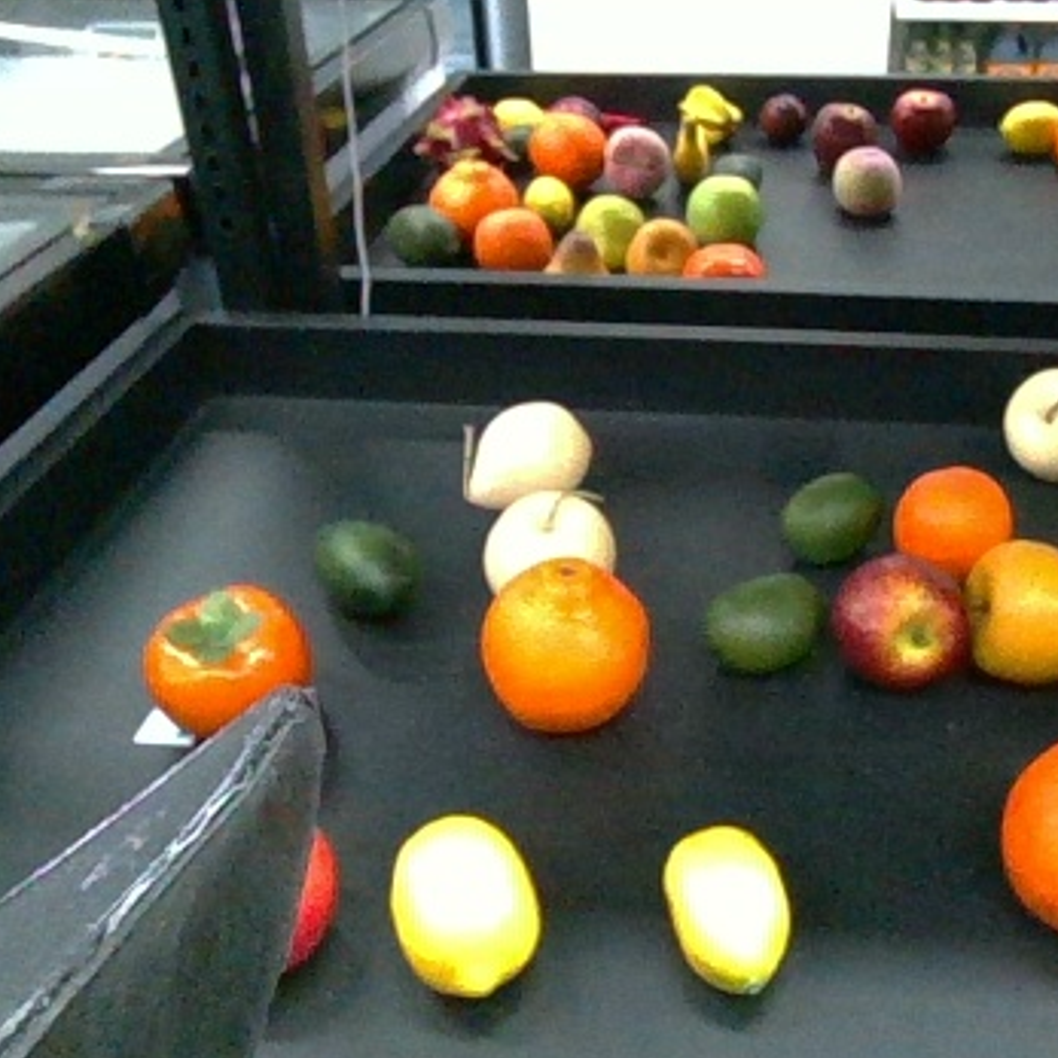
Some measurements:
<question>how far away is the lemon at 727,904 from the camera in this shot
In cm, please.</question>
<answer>56.2 cm.</answer>
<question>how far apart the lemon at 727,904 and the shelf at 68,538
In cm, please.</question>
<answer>57.2 cm.</answer>
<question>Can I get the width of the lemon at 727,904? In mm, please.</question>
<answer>57 mm.</answer>
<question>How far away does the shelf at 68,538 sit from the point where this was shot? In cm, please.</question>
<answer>86.0 cm.</answer>
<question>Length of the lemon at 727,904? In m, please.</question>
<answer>0.080 m.</answer>
